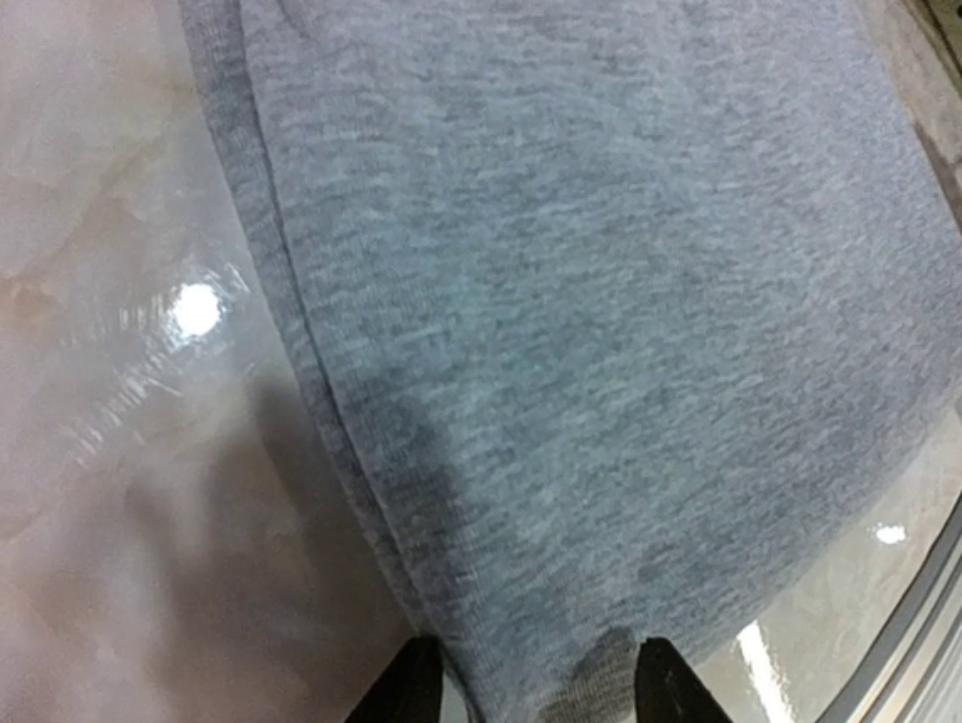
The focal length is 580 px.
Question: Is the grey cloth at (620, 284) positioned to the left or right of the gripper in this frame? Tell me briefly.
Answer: Relative to the gripper, the grey cloth at (620, 284) is on the right.

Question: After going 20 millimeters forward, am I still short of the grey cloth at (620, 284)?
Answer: yep

